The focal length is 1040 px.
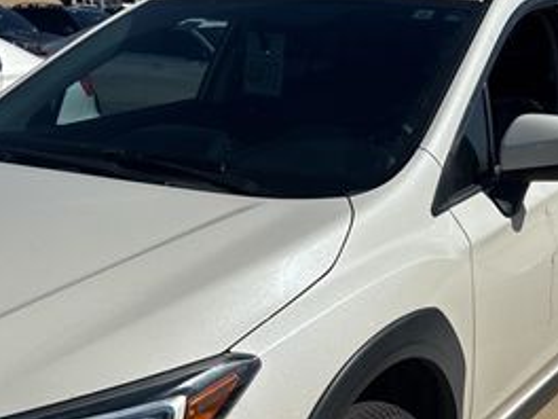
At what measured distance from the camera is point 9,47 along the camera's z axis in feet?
25.4

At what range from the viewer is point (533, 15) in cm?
342

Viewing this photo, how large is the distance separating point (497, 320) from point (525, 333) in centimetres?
27

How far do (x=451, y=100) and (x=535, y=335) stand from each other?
33.2 inches

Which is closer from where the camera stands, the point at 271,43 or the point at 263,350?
the point at 263,350

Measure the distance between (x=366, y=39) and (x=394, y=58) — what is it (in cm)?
14

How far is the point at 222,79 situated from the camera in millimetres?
3423

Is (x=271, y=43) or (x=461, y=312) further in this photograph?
(x=271, y=43)

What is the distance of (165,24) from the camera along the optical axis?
3.64 meters

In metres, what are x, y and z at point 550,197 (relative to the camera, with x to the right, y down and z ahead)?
(0.82, -0.03, 3.16)

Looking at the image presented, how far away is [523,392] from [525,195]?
0.65 m

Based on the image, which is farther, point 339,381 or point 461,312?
point 461,312

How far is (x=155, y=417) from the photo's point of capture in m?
1.76

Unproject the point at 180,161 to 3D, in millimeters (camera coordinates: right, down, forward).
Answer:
(-262, -124, 2782)

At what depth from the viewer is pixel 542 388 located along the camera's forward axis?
3345 millimetres

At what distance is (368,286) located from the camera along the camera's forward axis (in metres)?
2.27

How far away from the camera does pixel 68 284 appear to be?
6.86 feet

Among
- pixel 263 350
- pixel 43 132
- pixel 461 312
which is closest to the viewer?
pixel 263 350

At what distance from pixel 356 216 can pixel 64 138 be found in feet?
3.69

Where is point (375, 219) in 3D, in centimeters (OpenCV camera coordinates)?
(22, 2, 240)

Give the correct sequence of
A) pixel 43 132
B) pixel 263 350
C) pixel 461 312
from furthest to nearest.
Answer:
pixel 43 132
pixel 461 312
pixel 263 350

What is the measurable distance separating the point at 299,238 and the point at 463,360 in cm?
68

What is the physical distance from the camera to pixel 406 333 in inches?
92.2
